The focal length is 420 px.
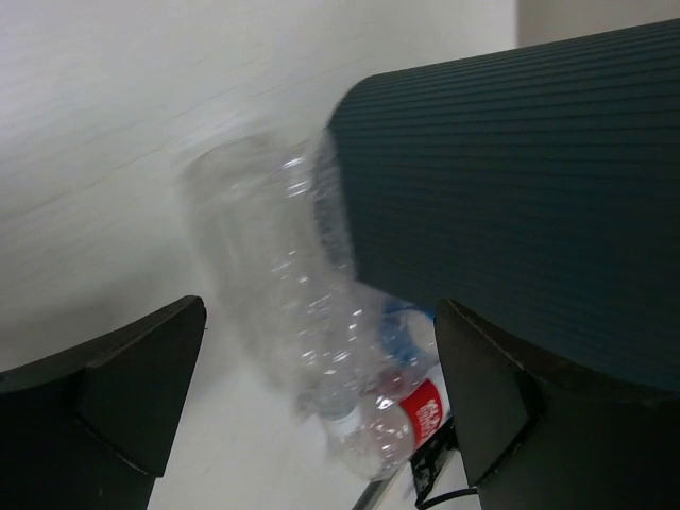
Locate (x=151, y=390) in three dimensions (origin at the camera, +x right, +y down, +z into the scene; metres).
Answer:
(-0.048, 0.035, 0.110)

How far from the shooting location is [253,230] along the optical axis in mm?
250

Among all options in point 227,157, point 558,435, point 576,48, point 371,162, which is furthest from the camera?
point 371,162

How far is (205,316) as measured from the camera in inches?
6.36

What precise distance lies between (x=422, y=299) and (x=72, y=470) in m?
0.212

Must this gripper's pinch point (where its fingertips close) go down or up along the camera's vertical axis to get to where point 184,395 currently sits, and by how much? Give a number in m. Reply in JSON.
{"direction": "down", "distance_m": 0.027}

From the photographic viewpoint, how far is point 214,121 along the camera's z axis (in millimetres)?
216

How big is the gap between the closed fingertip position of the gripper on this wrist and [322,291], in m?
0.161

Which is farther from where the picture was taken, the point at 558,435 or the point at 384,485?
the point at 384,485

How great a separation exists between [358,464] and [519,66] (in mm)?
295

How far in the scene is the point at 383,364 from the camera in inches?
12.34

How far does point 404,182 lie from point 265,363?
149 mm

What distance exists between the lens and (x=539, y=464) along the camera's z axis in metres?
0.073

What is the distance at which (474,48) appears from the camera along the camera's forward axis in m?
0.414

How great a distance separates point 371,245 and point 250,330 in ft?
0.309

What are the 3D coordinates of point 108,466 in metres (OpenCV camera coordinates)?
(-0.049, 0.045, 0.090)

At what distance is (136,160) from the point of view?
7.49 inches

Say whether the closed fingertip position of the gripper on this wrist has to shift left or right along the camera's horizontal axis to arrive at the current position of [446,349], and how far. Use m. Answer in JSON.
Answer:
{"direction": "right", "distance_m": 0.042}

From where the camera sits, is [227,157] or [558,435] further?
[227,157]

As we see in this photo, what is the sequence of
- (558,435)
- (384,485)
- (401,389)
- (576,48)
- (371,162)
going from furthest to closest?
(384,485) > (401,389) > (371,162) > (576,48) > (558,435)

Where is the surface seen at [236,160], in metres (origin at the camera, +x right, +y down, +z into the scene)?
(-0.053, -0.054, 0.231)

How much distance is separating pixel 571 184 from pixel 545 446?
0.426 ft

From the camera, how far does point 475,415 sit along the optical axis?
4.19 inches

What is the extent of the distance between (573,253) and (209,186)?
0.176 m

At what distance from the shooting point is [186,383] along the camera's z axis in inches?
5.31

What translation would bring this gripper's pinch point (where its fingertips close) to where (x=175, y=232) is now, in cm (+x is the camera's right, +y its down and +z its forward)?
(-7.4, -3.0, 6.3)

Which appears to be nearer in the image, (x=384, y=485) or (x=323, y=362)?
(x=323, y=362)
